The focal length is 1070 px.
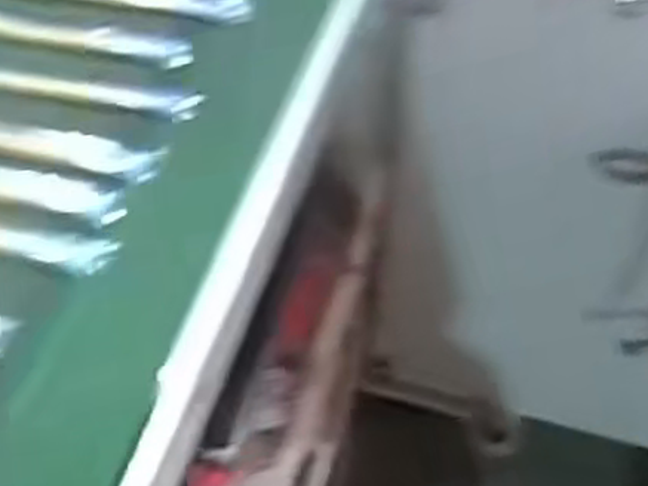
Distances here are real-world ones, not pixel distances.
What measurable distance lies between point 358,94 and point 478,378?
321mm

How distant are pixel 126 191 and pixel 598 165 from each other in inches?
16.09

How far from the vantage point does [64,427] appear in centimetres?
49.0

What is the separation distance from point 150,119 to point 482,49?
293mm

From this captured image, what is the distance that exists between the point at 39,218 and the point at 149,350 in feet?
0.389

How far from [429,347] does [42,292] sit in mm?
537

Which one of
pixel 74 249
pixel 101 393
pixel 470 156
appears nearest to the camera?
pixel 101 393

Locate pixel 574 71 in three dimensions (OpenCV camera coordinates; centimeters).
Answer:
(17.4, -12.2, 80.7)

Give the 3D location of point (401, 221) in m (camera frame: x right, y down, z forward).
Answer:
(0.062, -0.018, 0.937)

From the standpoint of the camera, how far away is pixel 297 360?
73.2cm

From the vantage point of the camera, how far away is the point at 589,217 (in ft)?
2.928

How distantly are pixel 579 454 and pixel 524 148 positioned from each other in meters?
0.475

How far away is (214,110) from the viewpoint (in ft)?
2.107

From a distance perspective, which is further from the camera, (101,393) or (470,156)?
(470,156)

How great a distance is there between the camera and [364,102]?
86.2cm

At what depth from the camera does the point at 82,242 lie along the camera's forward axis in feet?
1.887

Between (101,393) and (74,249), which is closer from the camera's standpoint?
(101,393)

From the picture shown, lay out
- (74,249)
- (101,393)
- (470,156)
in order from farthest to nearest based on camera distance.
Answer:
(470,156), (74,249), (101,393)

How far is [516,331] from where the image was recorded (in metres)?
0.982

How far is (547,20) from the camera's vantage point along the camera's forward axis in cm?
79.2

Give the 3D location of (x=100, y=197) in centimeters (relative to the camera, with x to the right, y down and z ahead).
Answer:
(-12.7, -2.6, 59.7)

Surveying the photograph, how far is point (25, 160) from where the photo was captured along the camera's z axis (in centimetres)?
62.3
